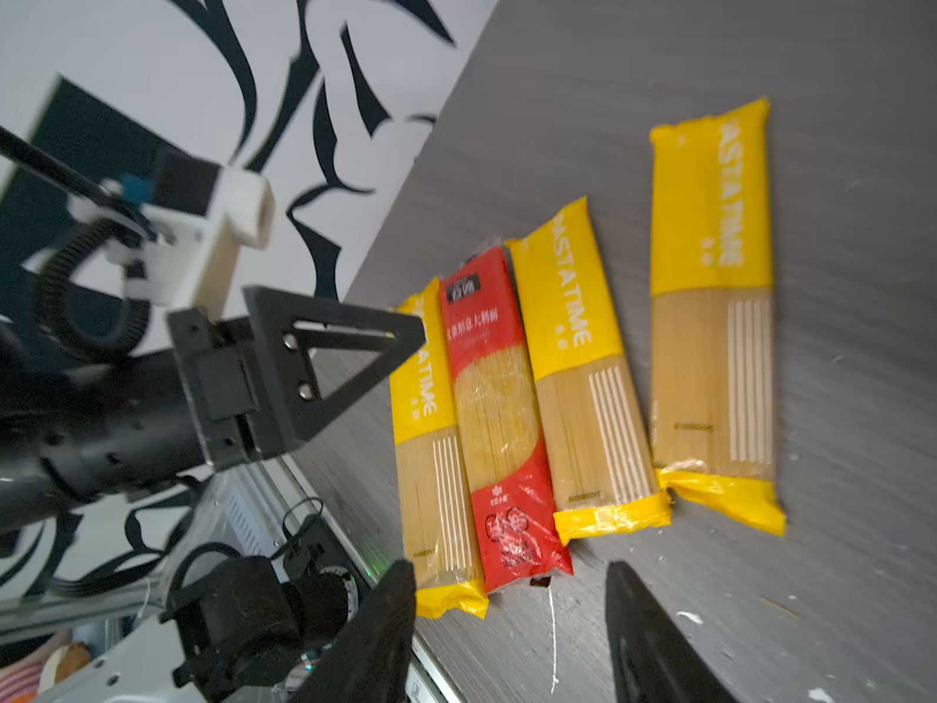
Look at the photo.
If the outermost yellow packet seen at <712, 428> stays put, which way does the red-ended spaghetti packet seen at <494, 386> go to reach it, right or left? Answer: right
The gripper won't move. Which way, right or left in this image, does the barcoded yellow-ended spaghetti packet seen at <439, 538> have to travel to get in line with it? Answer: right
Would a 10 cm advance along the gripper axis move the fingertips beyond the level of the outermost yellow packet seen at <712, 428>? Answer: nope
